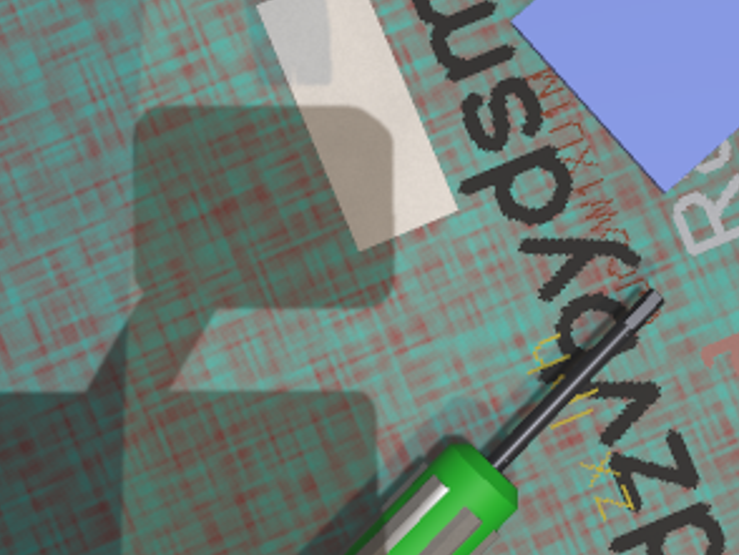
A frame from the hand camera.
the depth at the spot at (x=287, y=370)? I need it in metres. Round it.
0.30 m.
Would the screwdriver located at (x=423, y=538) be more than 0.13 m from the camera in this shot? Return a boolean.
True
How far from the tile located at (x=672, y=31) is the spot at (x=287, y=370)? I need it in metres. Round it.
0.12 m.
